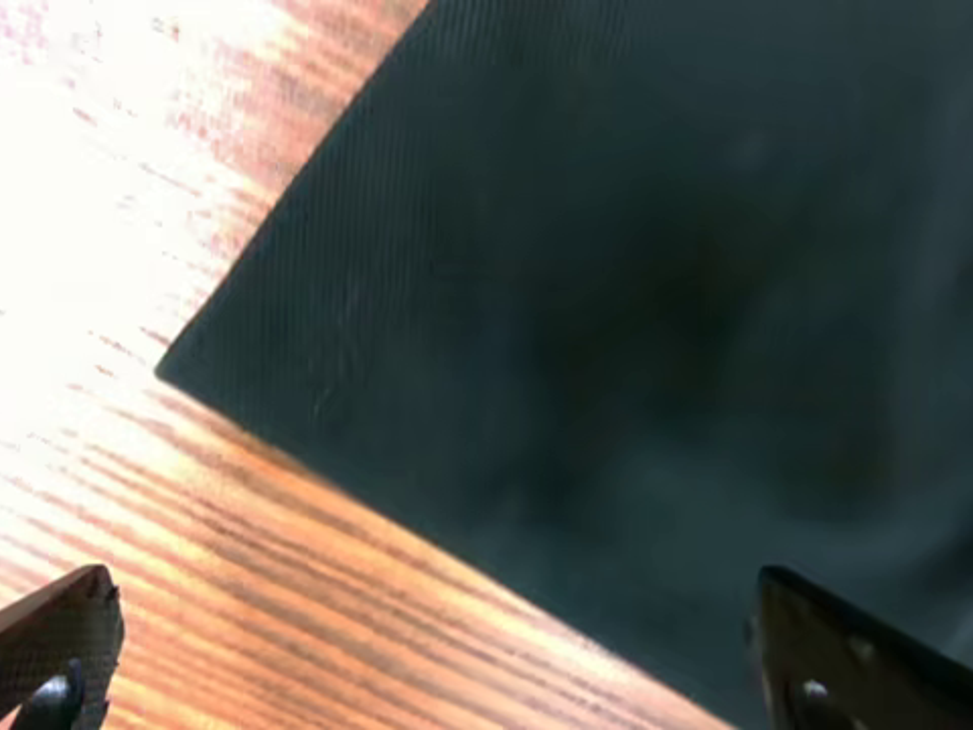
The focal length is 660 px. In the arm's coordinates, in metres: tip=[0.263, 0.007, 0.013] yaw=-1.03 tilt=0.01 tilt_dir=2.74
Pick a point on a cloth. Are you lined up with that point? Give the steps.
Cloth: at (647, 307)
Going straight down, the gripper lands at: (435, 490)
Error right in the picture ≈ 0.033 m
Error up in the picture ≈ 0.035 m
Picture right, in the arm's axes = (cos(yaw), sin(yaw)) = (cos(-1.03), sin(-1.03)) = (0.515, -0.857)
Picture up, in the arm's axes = (-sin(yaw), cos(yaw)) = (0.857, 0.515)
Move = error right × picture right + error up × picture up = 0.033 × (0.515, -0.857) + 0.035 × (0.857, 0.515) = (0.047, -0.010) m
Target = tip + move = (0.263, 0.007) + (0.047, -0.010) = (0.310, -0.003) m
Distance to move = √(0.047² + (-0.010)²) = 0.048 m
Lined up (within 0.02 m)? 0.048 ≥ 0.02, so no
